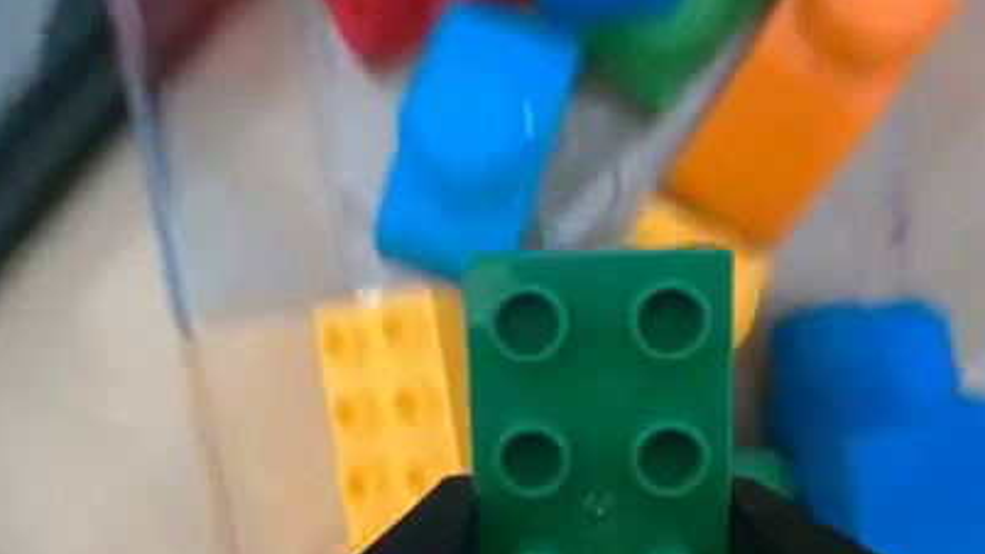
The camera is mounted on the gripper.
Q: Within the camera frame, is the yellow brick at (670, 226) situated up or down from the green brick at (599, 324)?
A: up
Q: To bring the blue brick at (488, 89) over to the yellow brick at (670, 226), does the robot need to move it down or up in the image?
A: down
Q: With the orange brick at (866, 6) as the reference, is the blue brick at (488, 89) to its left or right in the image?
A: left
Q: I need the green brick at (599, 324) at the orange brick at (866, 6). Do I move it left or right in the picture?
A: right
